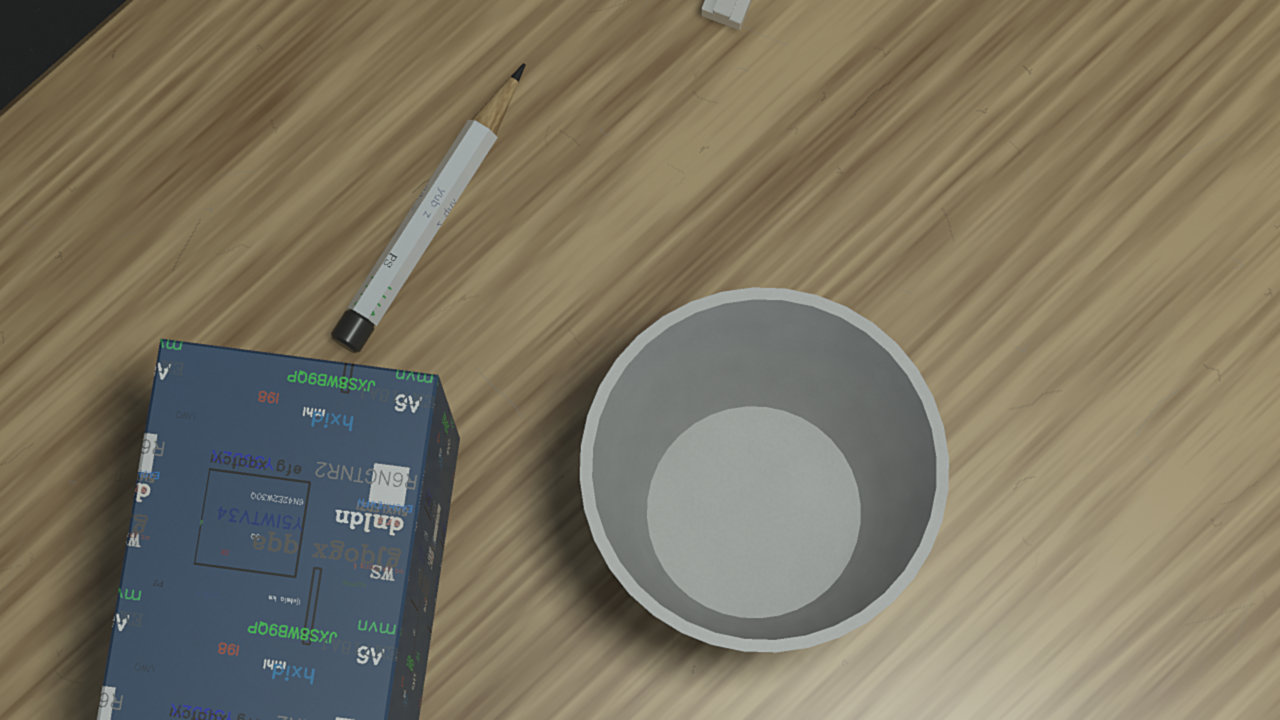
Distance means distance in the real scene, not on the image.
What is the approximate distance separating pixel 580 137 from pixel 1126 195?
0.151m

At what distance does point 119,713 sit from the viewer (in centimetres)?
74.2

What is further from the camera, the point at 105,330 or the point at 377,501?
the point at 105,330

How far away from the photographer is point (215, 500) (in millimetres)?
752

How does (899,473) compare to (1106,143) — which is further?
(1106,143)

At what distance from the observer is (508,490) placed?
2.778 ft

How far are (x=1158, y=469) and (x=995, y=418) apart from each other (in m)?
0.046

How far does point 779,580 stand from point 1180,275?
13.9 centimetres

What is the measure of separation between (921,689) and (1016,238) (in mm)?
127

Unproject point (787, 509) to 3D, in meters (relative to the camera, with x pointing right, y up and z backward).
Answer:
(0.040, -0.040, -0.842)

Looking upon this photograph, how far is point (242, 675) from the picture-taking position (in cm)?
74.4

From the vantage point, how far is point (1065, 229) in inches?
33.88

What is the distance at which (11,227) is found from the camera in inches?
33.89

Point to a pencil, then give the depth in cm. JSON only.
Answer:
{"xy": [423, 220], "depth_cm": 85.2}

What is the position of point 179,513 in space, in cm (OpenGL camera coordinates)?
(-11.0, -3.7, -75.1)

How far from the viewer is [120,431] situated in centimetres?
85.0

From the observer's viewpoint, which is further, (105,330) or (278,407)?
(105,330)

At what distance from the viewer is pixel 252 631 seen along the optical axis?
0.746 meters
